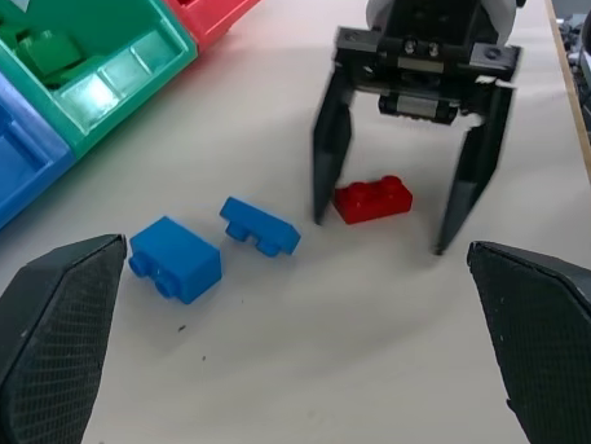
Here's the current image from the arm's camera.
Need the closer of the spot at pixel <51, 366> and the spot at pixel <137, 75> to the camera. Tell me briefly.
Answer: I'd say the spot at pixel <51, 366>.
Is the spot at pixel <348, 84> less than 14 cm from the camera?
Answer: no
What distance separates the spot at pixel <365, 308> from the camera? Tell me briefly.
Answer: Approximately 19.0 cm.
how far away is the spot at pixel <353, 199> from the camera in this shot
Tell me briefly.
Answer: It's roughly 22.1 cm from the lens.
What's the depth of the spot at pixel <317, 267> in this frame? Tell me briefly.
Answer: The depth is 20.6 cm.
